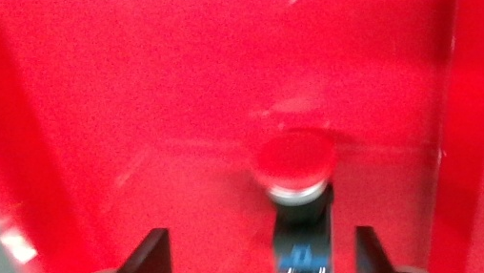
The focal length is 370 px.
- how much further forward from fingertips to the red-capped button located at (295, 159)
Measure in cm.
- 0.9 cm
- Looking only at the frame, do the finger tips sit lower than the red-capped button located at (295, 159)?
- yes
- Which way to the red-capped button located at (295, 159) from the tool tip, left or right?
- right
